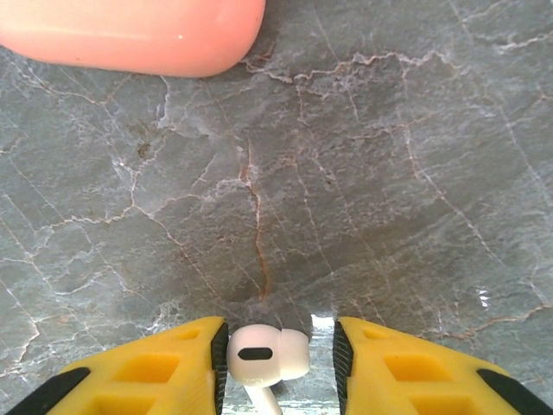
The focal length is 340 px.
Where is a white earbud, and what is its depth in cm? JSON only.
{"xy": [263, 352], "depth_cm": 8.4}
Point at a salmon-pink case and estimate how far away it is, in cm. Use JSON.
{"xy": [129, 34], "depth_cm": 6.0}
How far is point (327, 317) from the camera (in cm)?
9.2
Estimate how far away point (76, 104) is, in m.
0.08
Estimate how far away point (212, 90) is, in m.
0.08
